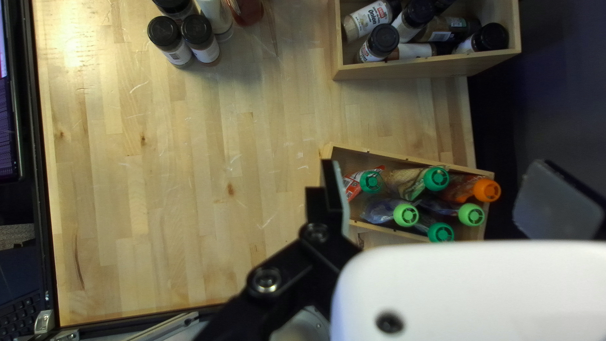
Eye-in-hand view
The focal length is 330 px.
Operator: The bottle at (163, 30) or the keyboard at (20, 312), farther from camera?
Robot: The keyboard.
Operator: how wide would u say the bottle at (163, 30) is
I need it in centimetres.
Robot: 3.7 cm.
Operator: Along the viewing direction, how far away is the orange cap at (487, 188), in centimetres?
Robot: 44.9 cm.
